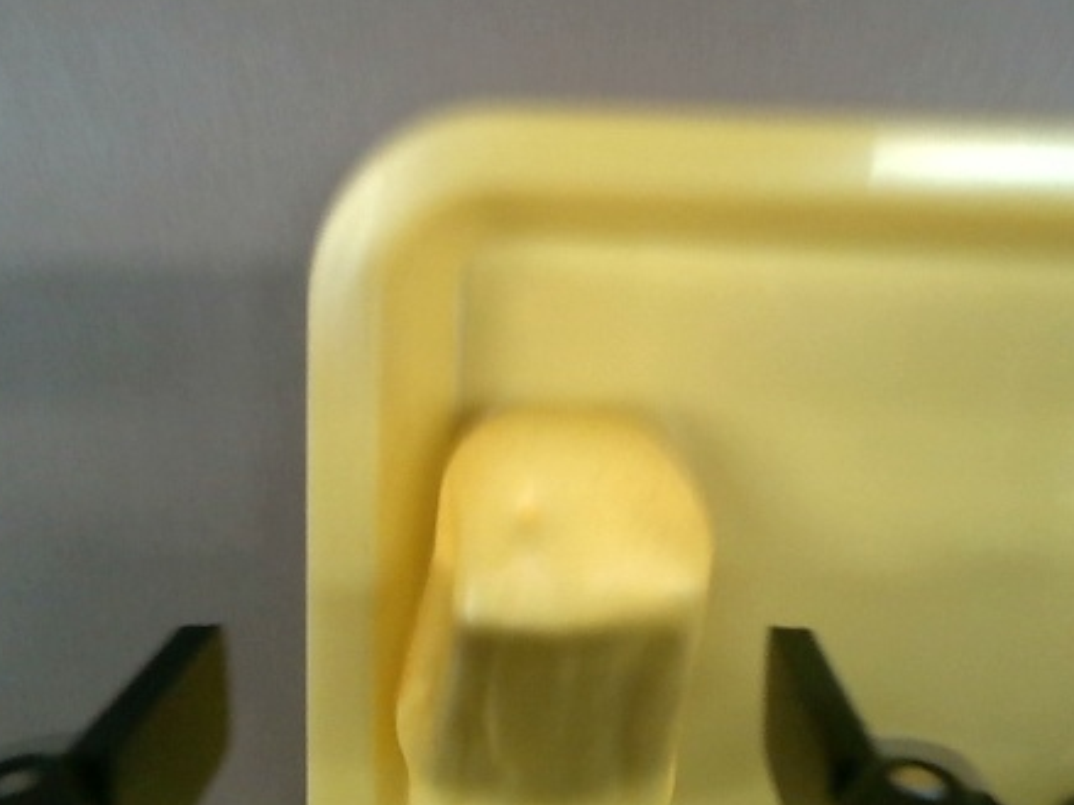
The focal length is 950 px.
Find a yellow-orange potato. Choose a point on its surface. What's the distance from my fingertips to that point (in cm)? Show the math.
Where the fingertips would meet: pixel (498, 691), depth ≈ 16.4 cm
Yellow-orange potato: pixel (551, 644), depth ≈ 18.9 cm
Forward = object depth − fingertip depth = 18.9 − 16.4 = 2.5 cm
Right of the fingertips ≈ 0.9 cm
Down from the fingertips ≈ 0.0 cm
Distance = √(forward² + right² + down²) = √(2.5² + 0.9² + 0.0²) = 2.7 cm
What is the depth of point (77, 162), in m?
0.217
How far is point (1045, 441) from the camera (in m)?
0.209
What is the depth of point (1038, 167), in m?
0.191
